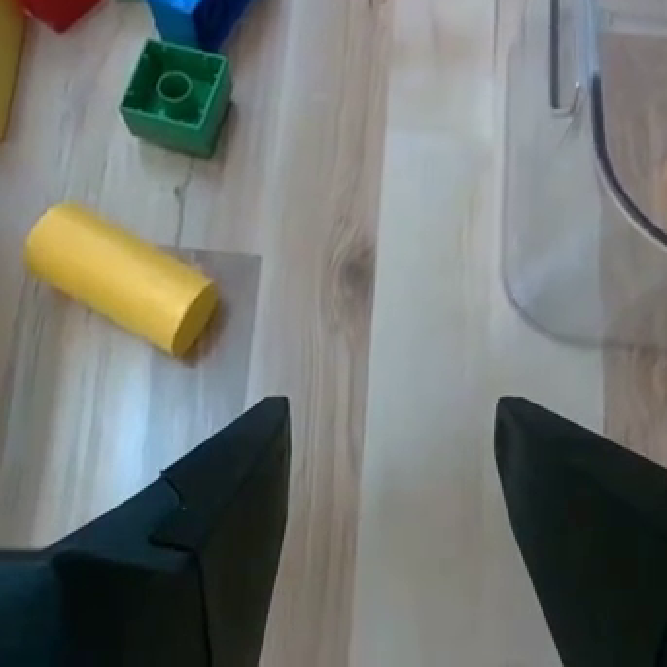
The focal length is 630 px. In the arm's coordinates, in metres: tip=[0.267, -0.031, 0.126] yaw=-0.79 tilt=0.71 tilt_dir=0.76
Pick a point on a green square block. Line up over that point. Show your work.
Green square block: at (175, 100)
Going straight down, the gripper lands at: (355, 498)
Error right in the image ≈ -0.068 m
Error up in the image ≈ 0.139 m
Image right, in the arm's axes = (cos(yaw), sin(yaw)) = (cos(-0.79), sin(-0.79)) = (0.704, -0.710)
Image up, in the arm's axes = (-sin(yaw), cos(yaw)) = (0.710, 0.704)
Move = error right × image right + error up × image up = -0.068 × (0.704, -0.710) + 0.139 × (0.710, 0.704) = (0.051, 0.146) m
Goal = tip + move = (0.267, -0.031) + (0.051, 0.146) = (0.318, 0.115) m
Distance to move = √(0.051² + 0.146²) = 0.155 m
Lined up before the move (within 0.02 m)? 0.155 ≥ 0.02, so no
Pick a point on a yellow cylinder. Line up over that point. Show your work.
Yellow cylinder: at (119, 277)
Going straight down, the gripper lands at: (355, 498)
Error right in the image ≈ -0.081 m
Error up in the image ≈ 0.068 m
Image right, in the arm's axes = (cos(yaw), sin(yaw)) = (cos(-0.79), sin(-0.79)) = (0.704, -0.710)
Image up, in the arm's axes = (-sin(yaw), cos(yaw)) = (0.710, 0.704)
Move = error right × image right + error up × image up = -0.081 × (0.704, -0.710) + 0.068 × (0.710, 0.704) = (-0.009, 0.105) m
Goal = tip + move = (0.267, -0.031) + (-0.009, 0.105) = (0.258, 0.074) m
Distance to move = √((-0.009)² + 0.105²) = 0.105 m
Lined up before the move (within 0.02 m)? 0.105 ≥ 0.02, so no
